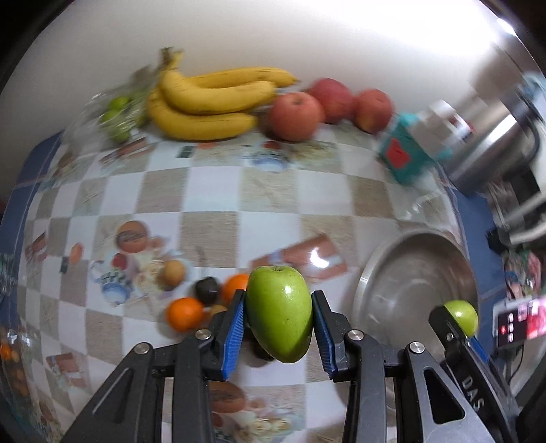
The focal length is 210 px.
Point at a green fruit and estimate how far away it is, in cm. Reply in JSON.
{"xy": [277, 299], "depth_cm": 9.5}
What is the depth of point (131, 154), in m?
0.24
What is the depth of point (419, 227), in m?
0.21
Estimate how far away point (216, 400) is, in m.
0.16
